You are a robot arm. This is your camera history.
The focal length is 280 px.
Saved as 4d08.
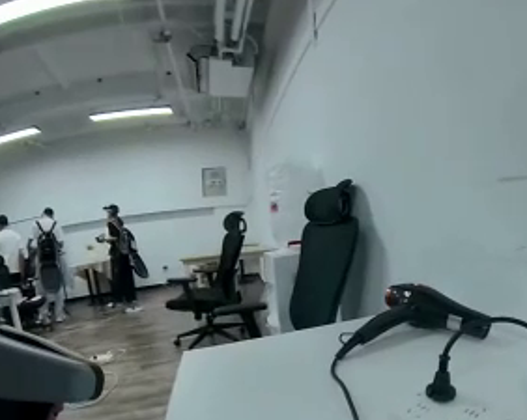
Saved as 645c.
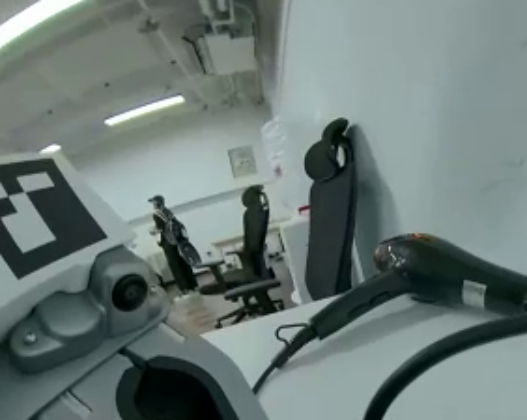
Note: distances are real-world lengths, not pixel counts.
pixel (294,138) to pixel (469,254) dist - 4.0 ft
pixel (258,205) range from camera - 7.9 ft
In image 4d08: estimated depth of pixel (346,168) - 4.0 ft
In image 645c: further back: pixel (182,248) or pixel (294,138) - pixel (182,248)
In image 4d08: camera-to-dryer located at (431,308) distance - 1.5 ft
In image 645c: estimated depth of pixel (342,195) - 2.7 ft
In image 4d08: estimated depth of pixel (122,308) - 14.2 ft
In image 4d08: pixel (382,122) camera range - 3.0 ft
